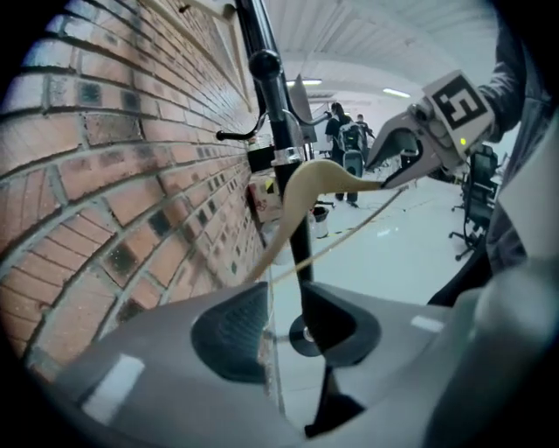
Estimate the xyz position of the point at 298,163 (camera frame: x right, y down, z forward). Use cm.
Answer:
(2.6, -8.7, 19.3)

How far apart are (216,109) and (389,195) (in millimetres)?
2809

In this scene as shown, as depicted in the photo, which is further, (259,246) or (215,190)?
(259,246)

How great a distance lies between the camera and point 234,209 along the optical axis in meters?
0.62

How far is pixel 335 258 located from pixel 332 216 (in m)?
0.81

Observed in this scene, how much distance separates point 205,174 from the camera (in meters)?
0.39

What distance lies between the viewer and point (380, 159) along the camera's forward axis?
0.17 metres

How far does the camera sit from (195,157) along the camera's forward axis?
335 mm

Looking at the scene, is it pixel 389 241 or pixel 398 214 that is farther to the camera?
pixel 398 214

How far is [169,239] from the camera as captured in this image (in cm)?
20.2

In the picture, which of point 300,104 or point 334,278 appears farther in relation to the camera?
point 300,104

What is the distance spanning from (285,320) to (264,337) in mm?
278

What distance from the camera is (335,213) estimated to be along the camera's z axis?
1851mm

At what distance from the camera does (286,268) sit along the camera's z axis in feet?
3.88

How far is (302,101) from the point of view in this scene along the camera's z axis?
41.84 inches

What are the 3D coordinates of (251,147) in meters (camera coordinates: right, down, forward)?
(-0.347, -0.839, 1.399)

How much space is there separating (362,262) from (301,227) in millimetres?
1077
